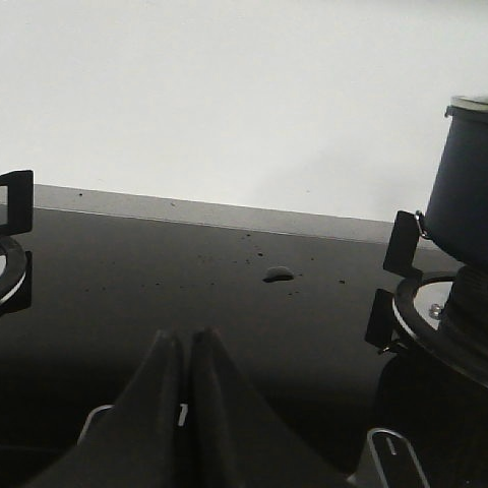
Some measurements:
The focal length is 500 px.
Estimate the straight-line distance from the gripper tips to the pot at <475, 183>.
24.3 cm
